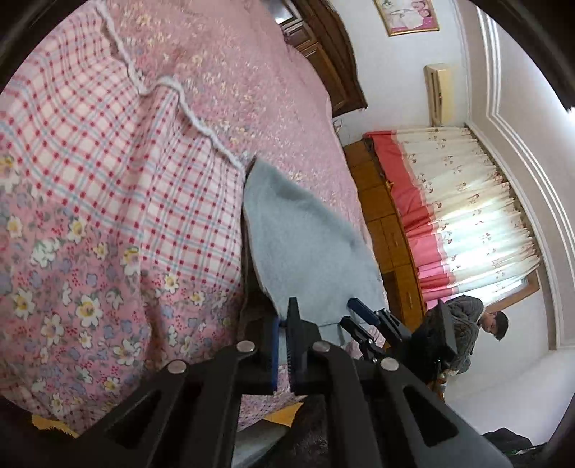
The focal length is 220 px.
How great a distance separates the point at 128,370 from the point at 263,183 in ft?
0.663

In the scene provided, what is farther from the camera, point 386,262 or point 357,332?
point 386,262

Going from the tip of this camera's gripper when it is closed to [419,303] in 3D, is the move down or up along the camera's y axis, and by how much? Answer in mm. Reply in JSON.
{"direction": "down", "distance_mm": 480}

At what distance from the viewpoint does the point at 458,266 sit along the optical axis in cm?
174.3

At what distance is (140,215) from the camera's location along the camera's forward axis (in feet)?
0.321

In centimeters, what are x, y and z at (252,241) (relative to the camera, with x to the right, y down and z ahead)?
(-2.2, -0.3, 18.3)

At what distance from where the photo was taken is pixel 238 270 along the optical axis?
17.2cm

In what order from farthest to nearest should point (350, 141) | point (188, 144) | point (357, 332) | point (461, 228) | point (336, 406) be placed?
point (350, 141)
point (461, 228)
point (357, 332)
point (188, 144)
point (336, 406)

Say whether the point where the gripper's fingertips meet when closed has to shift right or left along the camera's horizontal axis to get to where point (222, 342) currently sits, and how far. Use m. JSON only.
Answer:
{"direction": "left", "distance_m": 0.043}

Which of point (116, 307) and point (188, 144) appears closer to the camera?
point (116, 307)

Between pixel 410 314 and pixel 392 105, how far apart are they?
7.450 ft

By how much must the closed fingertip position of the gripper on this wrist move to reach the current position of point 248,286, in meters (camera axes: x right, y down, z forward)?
(-0.025, 0.000, 0.053)

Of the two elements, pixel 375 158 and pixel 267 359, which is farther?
pixel 375 158

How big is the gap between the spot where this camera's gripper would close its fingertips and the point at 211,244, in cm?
6.4

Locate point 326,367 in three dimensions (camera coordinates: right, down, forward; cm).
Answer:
(1.8, 4.7, 7.4)

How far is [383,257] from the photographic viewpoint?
1.917 m

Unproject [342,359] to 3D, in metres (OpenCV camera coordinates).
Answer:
(0.024, 0.043, 0.074)

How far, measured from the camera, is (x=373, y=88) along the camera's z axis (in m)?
1.810

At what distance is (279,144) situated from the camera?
1.064 ft

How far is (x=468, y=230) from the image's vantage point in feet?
5.762

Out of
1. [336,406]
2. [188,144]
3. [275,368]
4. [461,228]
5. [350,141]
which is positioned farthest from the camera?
[350,141]

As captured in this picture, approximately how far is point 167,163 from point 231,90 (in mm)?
165

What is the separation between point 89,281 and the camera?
0.083 m

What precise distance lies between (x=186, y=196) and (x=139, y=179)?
1.90 inches

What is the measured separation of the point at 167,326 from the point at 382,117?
290.8 centimetres

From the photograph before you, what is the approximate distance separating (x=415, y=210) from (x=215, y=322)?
2.492 meters

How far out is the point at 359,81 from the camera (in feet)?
5.732
